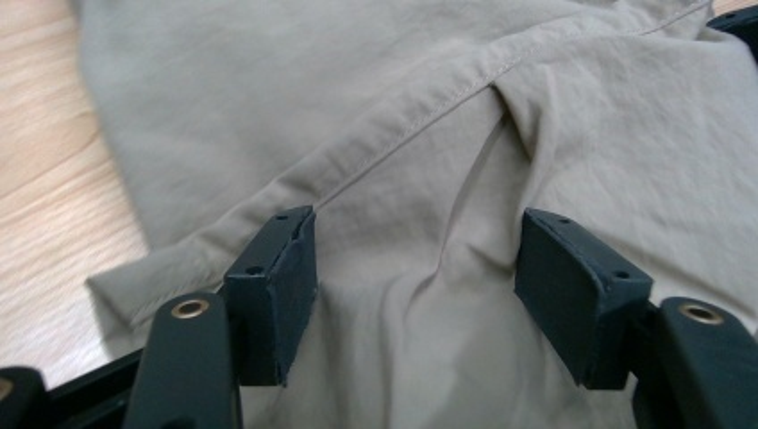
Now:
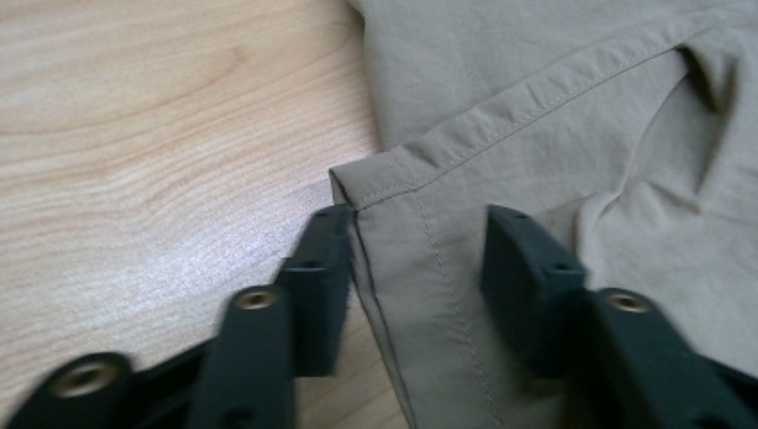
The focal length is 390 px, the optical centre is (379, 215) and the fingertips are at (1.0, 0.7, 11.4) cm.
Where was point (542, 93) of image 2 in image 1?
[345, 159]
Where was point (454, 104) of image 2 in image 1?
[239, 191]
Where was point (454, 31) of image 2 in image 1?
[217, 110]
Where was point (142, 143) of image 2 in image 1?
out of view
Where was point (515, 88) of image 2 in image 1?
[311, 158]
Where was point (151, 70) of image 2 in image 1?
out of view
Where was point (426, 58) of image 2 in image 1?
[191, 146]
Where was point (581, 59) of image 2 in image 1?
[386, 111]
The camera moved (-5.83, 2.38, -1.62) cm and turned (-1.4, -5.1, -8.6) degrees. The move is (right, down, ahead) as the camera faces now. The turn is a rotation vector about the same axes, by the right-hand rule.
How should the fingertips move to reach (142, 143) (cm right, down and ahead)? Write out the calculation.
In image 1: out of view, so can't triangulate
Depth ~ 12.0 cm
Right of the camera = (x - centre x) * depth / focal length = (142 - 379) * 12.0 / 390 = -7.3 cm
Down from the camera = (y - centre y) * depth / focal length = (143 - 215) * 12.0 / 390 = -2.2 cm
From the fingertips = (right, down, depth) - fingertips = (-7.3, -2.2, 12.0) - (1.0, 0.7, 11.4) = (-8.3, -2.9, 0.6) cm
Between the fingers? no
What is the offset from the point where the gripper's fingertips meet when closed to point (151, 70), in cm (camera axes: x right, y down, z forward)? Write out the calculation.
In image 1: out of view, so can't triangulate
Depth ~ 13.2 cm
Right of the camera = (x - centre x) * depth / focal length = (151 - 379) * 13.2 / 390 = -7.7 cm
Down from the camera = (y - centre y) * depth / focal length = (70 - 215) * 13.2 / 390 = -4.9 cm
From the fingertips = (right, down, depth) - fingertips = (-7.7, -4.9, 13.2) - (1.0, 0.7, 11.4) = (-8.7, -5.6, 1.8) cm
Between the fingers? no
